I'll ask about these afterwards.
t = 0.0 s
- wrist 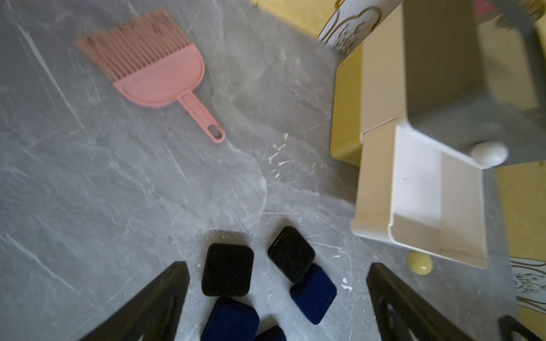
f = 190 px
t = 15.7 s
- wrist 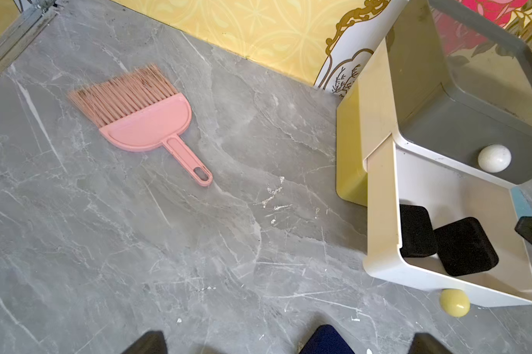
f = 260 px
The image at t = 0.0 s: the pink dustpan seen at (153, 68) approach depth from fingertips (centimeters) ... 22.4
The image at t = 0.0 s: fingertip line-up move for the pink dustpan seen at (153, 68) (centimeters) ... 16.4 to the left and 8.2 up
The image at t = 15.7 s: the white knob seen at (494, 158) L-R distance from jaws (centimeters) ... 23.5 to the right
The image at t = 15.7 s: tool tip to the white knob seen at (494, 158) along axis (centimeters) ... 21.3
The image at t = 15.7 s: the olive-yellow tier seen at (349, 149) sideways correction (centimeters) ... 10.7 to the right
